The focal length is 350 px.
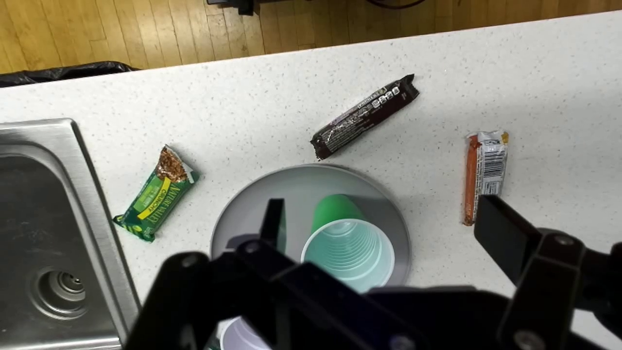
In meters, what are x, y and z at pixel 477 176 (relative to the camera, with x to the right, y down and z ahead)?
(0.196, 0.007, 0.425)

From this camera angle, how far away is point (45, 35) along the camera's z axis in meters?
1.204

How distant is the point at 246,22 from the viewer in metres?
1.205

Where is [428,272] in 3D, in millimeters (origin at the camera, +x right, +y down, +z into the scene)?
(160, 142, 496)

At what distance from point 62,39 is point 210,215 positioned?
115.3 centimetres

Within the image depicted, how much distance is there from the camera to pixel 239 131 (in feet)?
1.408

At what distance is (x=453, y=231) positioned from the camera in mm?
476

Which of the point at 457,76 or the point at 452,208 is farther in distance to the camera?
the point at 452,208

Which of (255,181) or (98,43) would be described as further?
(98,43)

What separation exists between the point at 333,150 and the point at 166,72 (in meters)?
0.211

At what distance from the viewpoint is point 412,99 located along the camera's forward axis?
1.312ft

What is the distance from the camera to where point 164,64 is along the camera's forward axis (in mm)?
1241

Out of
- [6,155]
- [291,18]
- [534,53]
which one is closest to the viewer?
[534,53]

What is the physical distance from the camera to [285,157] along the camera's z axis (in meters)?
0.440

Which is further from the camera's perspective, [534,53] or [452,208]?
[452,208]

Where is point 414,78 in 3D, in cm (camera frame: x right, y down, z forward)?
(11.6, -10.7, 41.2)

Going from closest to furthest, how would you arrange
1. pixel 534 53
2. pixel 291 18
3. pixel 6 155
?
pixel 534 53 → pixel 6 155 → pixel 291 18

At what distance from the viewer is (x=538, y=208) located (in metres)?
0.467

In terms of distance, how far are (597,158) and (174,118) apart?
0.525 m

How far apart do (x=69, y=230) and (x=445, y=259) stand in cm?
61.2

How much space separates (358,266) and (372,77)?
22.6 centimetres

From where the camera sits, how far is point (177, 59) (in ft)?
4.059
